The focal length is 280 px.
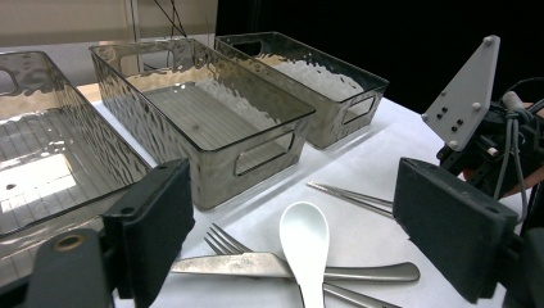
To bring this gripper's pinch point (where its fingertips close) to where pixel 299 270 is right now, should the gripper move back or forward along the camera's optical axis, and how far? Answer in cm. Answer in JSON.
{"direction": "forward", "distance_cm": 10.4}

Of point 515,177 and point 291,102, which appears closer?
point 515,177

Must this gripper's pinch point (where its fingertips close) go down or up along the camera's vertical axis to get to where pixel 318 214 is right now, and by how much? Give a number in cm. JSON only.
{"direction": "down", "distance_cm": 4.5}

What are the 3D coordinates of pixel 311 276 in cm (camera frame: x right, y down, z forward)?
(3.0, 9.4, 21.4)

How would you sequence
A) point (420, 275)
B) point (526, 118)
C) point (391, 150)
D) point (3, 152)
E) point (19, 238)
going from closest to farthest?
point (19, 238)
point (526, 118)
point (420, 275)
point (3, 152)
point (391, 150)

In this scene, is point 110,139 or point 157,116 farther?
point 157,116

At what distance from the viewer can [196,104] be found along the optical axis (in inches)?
16.89

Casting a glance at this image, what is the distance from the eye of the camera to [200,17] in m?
1.542

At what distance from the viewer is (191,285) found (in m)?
0.216

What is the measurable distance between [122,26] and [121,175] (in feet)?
4.477

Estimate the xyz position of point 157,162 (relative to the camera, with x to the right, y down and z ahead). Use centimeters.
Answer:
(-12.9, 0.9, 31.2)

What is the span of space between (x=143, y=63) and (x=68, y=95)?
13.9 centimetres

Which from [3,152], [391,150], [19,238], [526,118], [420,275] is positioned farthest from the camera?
[391,150]

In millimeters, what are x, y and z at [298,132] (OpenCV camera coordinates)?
(30, -24, 314)

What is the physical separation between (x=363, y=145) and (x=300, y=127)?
15.4cm

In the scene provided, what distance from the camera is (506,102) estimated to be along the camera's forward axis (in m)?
0.255

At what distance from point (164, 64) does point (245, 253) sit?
1.106 ft

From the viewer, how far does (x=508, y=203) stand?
14.43 inches

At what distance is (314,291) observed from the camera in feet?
0.673

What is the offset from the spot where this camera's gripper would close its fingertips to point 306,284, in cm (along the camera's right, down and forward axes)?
(1.6, 9.1, 9.6)

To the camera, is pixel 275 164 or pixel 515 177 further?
pixel 275 164

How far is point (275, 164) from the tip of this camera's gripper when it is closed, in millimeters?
205

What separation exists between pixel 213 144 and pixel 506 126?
0.300m

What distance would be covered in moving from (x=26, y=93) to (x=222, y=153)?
0.908 feet

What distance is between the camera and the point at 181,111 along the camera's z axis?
0.408m

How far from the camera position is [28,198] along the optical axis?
248 mm

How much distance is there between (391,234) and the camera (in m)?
0.292
